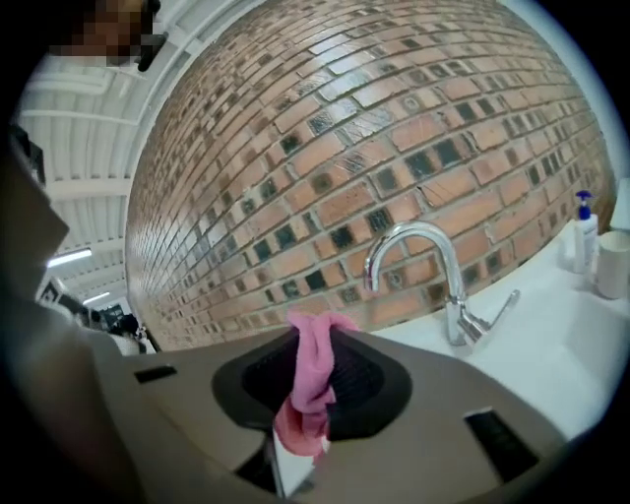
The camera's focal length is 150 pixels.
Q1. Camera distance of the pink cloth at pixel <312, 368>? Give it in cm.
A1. It's 9.0 centimetres away.

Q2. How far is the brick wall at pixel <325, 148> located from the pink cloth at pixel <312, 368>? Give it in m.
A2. Looks like 0.343 metres.

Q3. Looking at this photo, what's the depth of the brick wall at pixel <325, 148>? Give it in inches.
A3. The camera is 10.5 inches from the brick wall at pixel <325, 148>.

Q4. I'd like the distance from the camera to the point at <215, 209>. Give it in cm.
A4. Somewhere near 39.9 centimetres.

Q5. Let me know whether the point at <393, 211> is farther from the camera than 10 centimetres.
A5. Yes.

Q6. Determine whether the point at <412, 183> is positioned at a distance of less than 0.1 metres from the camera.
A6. No.

